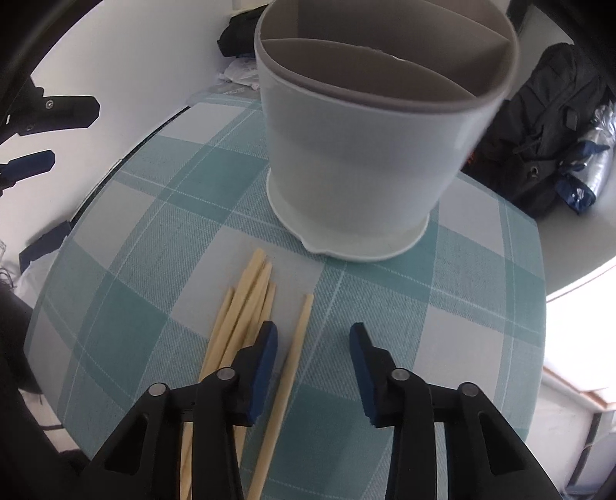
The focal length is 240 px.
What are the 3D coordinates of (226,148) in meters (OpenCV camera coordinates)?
(-0.081, -0.108, 0.186)

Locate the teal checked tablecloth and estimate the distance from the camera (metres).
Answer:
(135,239), 0.142 metres

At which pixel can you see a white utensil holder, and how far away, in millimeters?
(358,154), 85 millimeters

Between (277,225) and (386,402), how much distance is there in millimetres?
127

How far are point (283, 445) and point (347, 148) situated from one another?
0.148 meters

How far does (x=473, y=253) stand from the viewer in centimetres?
16.4

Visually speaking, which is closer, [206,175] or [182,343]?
[182,343]

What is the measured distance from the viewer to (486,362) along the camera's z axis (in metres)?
0.127

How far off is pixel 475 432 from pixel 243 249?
0.152 m

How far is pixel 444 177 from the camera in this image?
0.310 feet

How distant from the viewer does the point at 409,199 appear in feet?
0.346

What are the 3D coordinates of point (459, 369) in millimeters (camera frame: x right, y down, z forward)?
(95, 68, 125)

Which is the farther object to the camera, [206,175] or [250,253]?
[206,175]

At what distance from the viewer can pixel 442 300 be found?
145mm

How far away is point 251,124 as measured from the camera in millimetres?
204

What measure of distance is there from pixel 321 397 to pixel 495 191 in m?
0.461

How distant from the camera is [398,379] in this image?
0.074 m

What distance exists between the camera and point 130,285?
128 mm

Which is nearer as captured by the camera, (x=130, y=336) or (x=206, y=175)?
(x=130, y=336)

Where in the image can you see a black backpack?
(547, 115)
